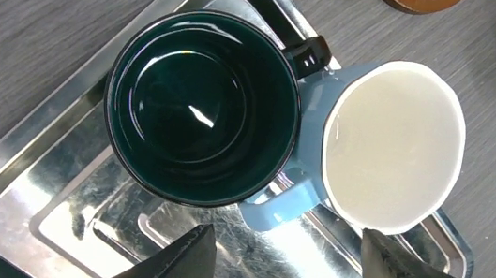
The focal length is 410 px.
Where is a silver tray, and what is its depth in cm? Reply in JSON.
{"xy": [43, 222], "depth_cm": 24.6}
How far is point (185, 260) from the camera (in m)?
0.107
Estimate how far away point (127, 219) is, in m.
0.264
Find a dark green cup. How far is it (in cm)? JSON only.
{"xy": [203, 114], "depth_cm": 25.8}
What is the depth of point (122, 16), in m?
0.237
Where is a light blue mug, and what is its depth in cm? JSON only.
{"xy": [380, 142], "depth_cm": 22.6}
